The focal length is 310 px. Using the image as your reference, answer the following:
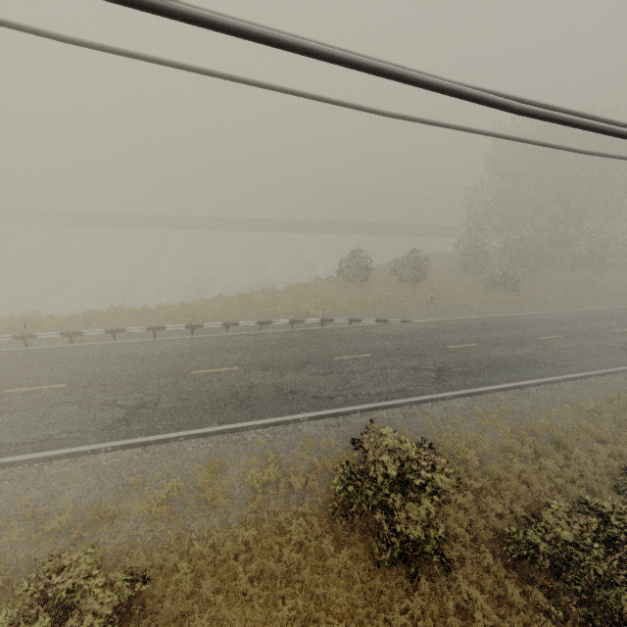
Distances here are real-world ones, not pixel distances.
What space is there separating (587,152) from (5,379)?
2108cm

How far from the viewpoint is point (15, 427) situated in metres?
11.7

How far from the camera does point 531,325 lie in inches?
912

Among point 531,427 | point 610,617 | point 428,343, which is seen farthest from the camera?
point 428,343

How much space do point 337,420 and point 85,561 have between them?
358 inches

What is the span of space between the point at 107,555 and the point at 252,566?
402 centimetres

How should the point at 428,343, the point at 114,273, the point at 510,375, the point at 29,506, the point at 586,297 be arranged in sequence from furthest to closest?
the point at 586,297, the point at 114,273, the point at 428,343, the point at 510,375, the point at 29,506

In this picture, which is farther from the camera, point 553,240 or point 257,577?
point 553,240

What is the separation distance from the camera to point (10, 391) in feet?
43.3

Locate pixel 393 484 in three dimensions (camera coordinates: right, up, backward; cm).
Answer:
(225, -481, -882)

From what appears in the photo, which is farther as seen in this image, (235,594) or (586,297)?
(586,297)

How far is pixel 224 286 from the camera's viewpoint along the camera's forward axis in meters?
26.7

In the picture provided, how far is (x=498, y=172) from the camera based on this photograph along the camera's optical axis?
101 feet

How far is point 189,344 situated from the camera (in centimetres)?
1750

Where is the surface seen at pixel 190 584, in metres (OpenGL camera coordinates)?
(-3.27, -7.20, -8.34)

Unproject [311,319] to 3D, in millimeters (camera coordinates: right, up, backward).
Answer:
(-155, -404, -19891)

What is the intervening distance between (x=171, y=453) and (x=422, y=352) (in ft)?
45.8

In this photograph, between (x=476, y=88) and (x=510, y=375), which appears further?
(x=510, y=375)
